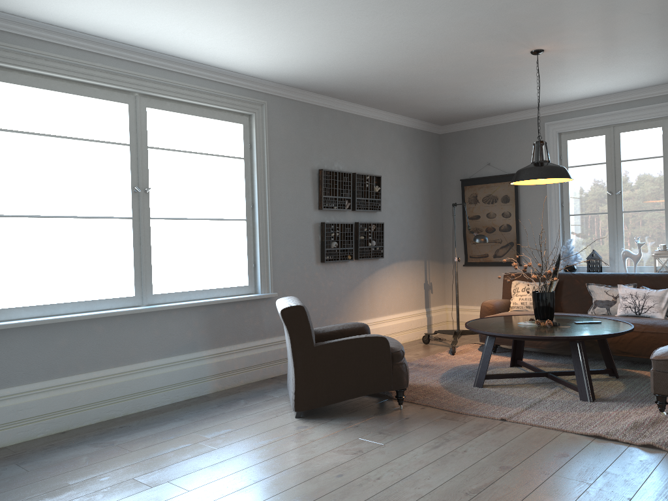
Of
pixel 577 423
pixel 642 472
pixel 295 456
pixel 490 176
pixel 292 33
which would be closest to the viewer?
pixel 642 472

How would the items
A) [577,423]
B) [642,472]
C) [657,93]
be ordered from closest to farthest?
[642,472] < [577,423] < [657,93]

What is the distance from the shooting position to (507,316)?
5338 millimetres

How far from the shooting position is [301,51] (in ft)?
15.0

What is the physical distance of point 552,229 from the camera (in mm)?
6793

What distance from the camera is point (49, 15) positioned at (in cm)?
373

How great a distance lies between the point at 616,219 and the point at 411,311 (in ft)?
8.35

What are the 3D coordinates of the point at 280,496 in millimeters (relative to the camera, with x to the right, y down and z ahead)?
(-258, 1196, 2775)

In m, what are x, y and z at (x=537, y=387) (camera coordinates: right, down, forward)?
(1.62, 1.12, 4.59)

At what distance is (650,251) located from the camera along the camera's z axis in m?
6.18

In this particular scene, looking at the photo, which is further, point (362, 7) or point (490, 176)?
point (490, 176)

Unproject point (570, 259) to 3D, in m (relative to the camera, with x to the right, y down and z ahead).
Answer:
(2.69, 0.14, 6.57)

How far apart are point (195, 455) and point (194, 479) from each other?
38cm

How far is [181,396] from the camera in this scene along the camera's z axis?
461 centimetres

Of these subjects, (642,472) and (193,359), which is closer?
(642,472)

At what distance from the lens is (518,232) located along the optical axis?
7.05m

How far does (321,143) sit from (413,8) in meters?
2.33

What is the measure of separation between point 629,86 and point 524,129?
4.24 feet

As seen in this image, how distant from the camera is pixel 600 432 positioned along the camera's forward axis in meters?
3.43

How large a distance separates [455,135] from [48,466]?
6.06m

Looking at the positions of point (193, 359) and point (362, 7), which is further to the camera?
point (193, 359)

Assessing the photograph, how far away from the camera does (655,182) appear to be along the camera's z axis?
6.13m

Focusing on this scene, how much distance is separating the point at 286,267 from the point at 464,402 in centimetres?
216
